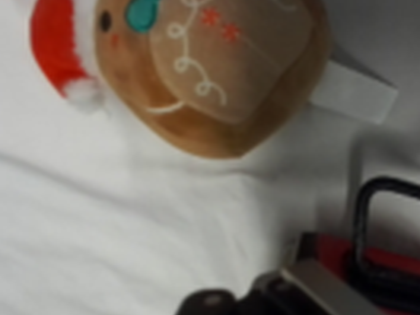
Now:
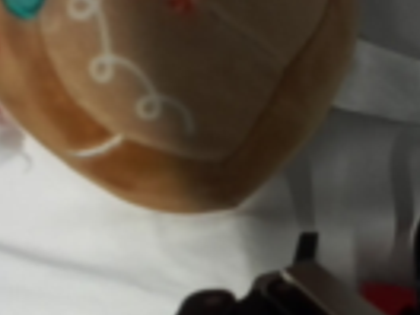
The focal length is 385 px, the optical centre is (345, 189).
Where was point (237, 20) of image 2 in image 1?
[257, 47]
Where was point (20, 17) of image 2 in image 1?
[137, 31]
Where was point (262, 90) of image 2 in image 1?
[266, 86]
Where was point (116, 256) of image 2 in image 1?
[140, 194]
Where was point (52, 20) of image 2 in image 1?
[157, 35]
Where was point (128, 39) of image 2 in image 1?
[198, 51]
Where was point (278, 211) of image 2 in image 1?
[263, 173]
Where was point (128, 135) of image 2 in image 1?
[188, 102]
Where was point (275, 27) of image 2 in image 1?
[277, 52]
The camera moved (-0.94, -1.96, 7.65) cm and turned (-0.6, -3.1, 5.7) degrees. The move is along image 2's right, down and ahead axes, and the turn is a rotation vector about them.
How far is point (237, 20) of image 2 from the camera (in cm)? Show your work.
In image 1: (257, 47)
Lens distortion: small
Corrected for the turn = (257, 47) rotated by (0.6, 3.1, -5.7) degrees = (265, 52)
Disparity in y = 52 − 20 = 32 px
Pixels from centre = 52 − 189 = -137 px
Depth = (focal length × move down − pixels from centre × move ahead) ÷ disparity = (385 × (-1.96) − (-137) × 7.65) ÷ 32 = (-754.6 − (-1048.05)) ÷ 32 = 293.45 ÷ 32 = 9.2 cm
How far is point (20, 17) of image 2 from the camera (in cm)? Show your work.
In image 1: (137, 31)
Lens distortion: small
Corrected for the turn = (137, 31) rotated by (0.6, 3.1, -5.7) degrees = (148, 51)
Disparity in x = 148 − 20 = 128 px
Pixels from centre = 148 − 345 = -197 px
Depth = (focal length × move right − pixels from centre × move ahead) ÷ disparity = (385 × (-0.94) − (-197) × 7.65) ÷ 128 = (-361.9 − (-1507.05)) ÷ 128 = 1145.15 ÷ 128 = 8.9 cm
